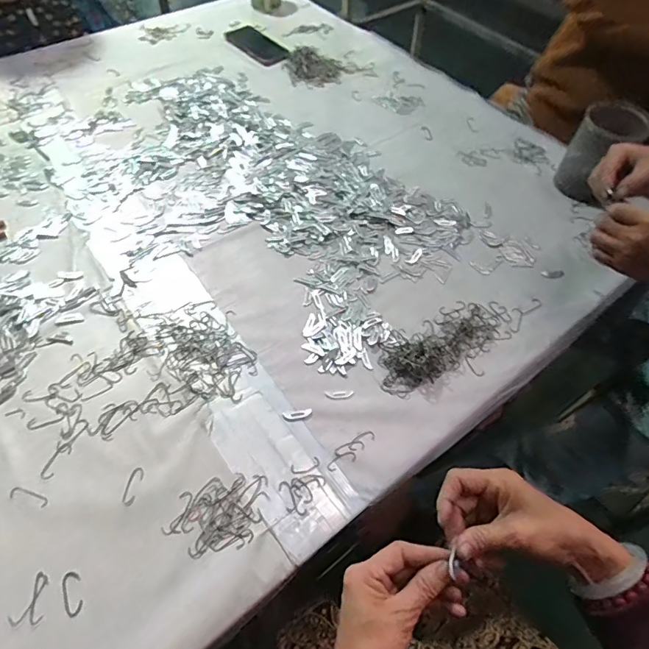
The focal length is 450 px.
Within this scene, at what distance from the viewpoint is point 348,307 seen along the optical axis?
0.673 m

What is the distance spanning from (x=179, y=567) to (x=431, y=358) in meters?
0.383

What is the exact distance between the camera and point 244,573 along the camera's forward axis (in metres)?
0.474

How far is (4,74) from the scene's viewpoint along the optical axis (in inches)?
39.55

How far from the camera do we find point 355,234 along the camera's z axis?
75.1 cm

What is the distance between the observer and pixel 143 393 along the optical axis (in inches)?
22.92

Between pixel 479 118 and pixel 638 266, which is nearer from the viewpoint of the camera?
pixel 638 266

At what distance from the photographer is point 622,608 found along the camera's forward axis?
1.147ft

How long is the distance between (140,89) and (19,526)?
89.0 cm

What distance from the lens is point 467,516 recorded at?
1.275 feet

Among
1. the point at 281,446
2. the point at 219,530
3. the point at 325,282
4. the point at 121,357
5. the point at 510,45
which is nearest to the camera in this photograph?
the point at 219,530

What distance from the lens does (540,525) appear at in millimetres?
354

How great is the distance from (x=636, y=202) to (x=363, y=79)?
24.67 inches

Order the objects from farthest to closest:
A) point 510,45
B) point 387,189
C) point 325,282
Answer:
point 510,45
point 387,189
point 325,282

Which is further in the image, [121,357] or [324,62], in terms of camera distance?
[324,62]

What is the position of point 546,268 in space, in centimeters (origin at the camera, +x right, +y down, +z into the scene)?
(36.7, -9.2, 74.9)

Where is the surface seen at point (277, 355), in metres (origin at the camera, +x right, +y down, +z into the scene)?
(-0.064, 0.043, 0.621)

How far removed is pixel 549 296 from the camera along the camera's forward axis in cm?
72.2

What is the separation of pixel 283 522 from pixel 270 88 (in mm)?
897

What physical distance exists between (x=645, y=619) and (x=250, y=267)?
602 millimetres

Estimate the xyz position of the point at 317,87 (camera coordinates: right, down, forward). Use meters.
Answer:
(-0.016, -0.529, 1.009)

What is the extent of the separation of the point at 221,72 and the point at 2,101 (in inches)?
18.17

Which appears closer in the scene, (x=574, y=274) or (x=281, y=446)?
(x=281, y=446)
